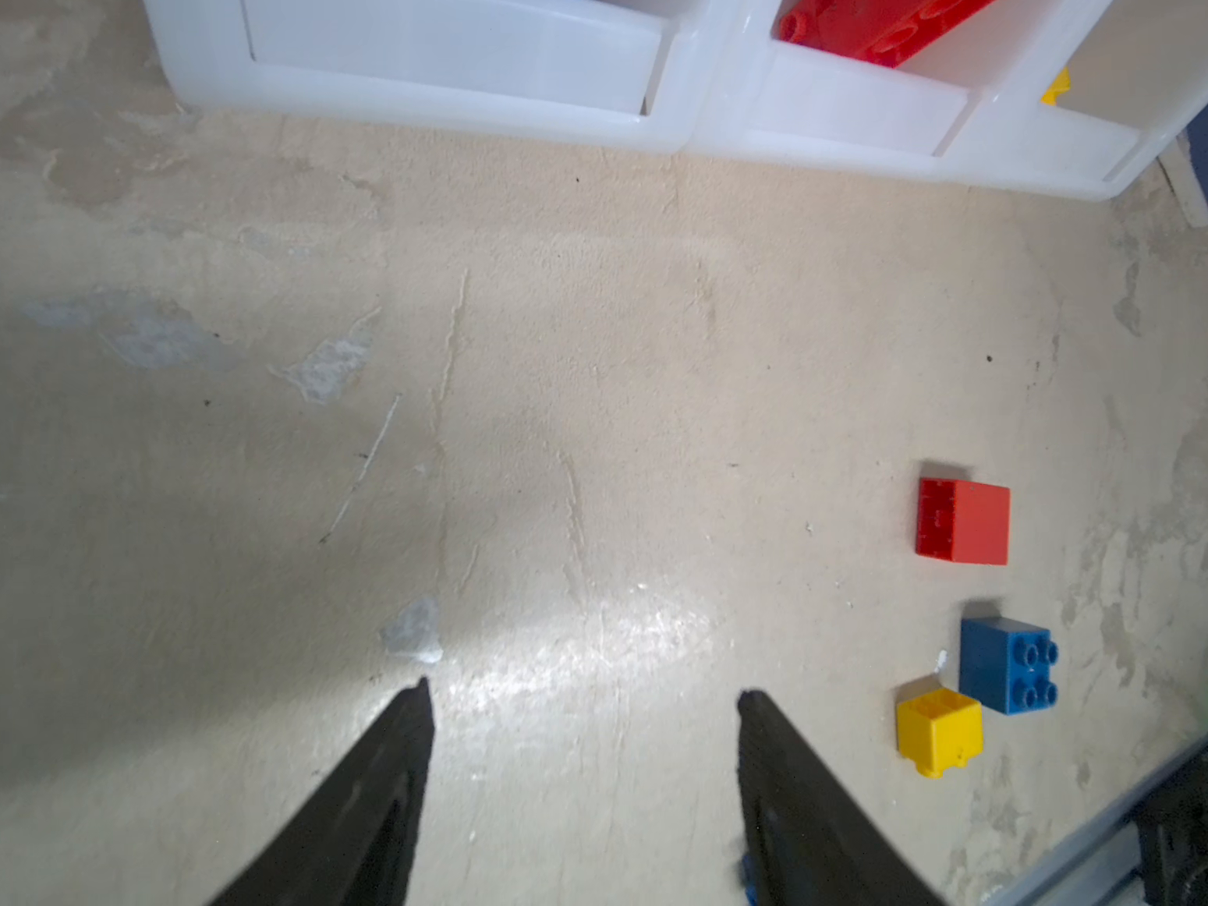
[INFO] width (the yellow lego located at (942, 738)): 34 millimetres
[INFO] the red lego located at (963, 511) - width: 41 millimetres
